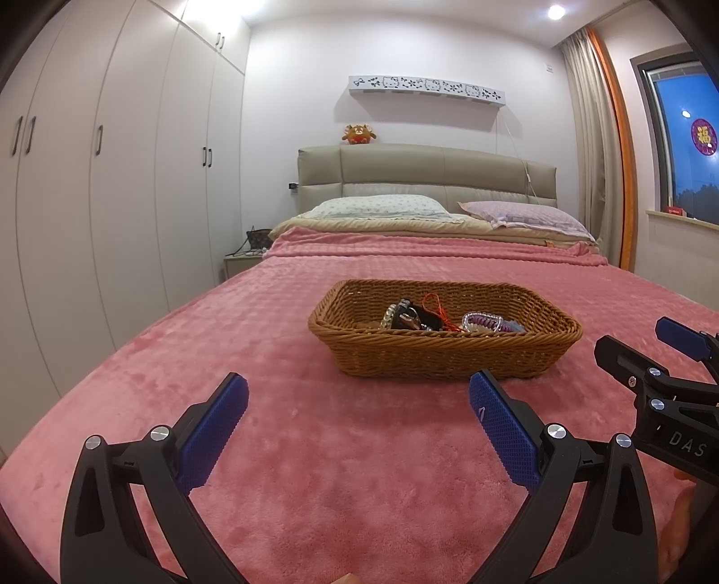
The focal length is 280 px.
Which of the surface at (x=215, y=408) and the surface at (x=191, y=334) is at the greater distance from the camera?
The surface at (x=191, y=334) is further away.
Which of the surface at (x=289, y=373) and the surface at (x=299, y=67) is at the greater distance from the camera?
The surface at (x=299, y=67) is further away.
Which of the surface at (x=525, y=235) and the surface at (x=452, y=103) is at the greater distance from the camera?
The surface at (x=452, y=103) is further away.
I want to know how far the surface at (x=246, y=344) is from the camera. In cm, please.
Approximately 33.6 centimeters.
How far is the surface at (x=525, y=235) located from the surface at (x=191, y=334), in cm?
It's about 136.7 centimeters.
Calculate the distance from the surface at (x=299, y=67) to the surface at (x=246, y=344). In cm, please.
Estimated: 223.6 centimeters.
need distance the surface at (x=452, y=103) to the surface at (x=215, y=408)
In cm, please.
Straight line: 227.2 centimeters.
